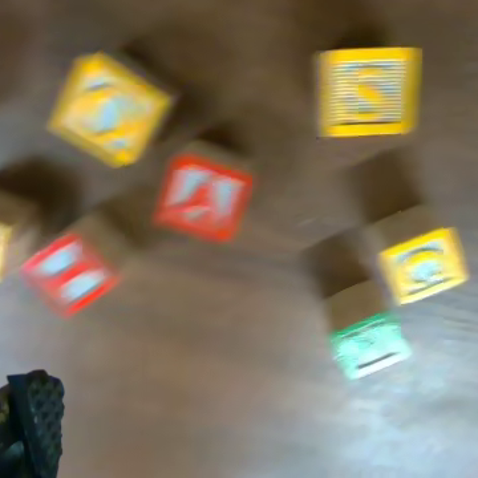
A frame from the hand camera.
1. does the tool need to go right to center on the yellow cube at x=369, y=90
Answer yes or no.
Yes
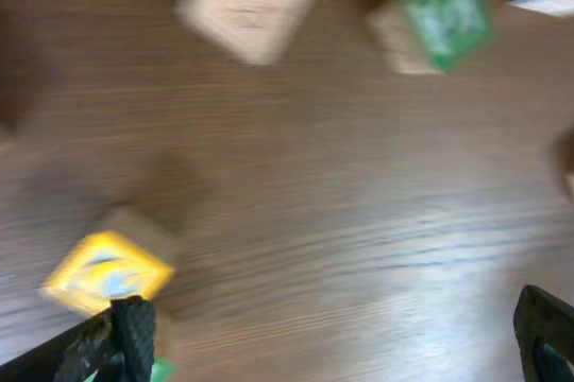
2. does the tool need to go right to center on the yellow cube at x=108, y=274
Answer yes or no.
No
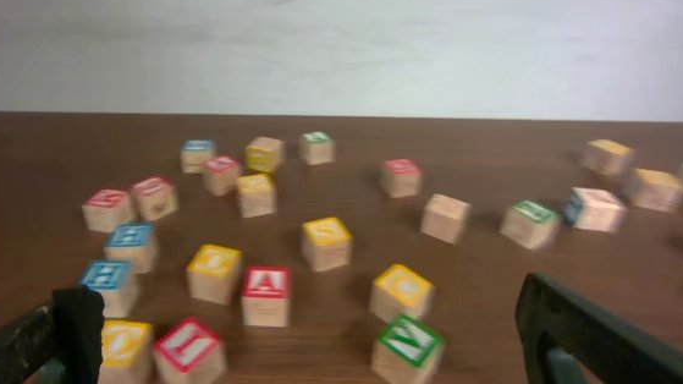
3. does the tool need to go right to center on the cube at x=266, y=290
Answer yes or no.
No
